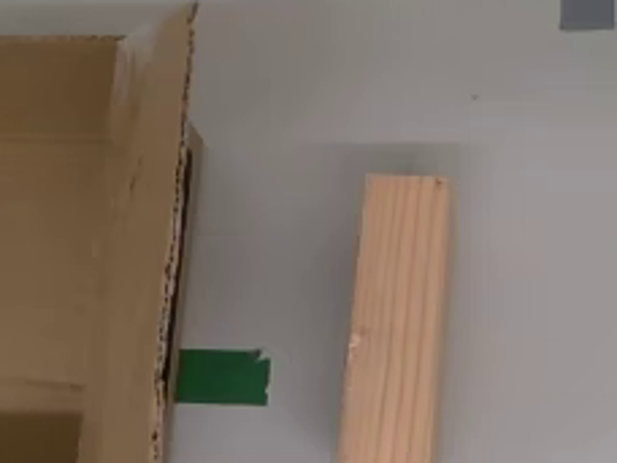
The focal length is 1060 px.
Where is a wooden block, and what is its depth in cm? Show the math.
Position in the image: (407, 212)
Endpoints: (353, 326), (442, 333)
Apparent span = sqrt((442 - 353)**2 + (333 - 326)**2) = 89 px
Physical span ~ 3.5 cm
Distance from the camera = focal length * physical span / apparent span = 1060 * 3.5 / 89 = 41.7 cm
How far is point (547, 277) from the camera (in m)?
0.47
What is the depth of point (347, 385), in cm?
42.0
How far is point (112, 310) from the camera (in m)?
0.37
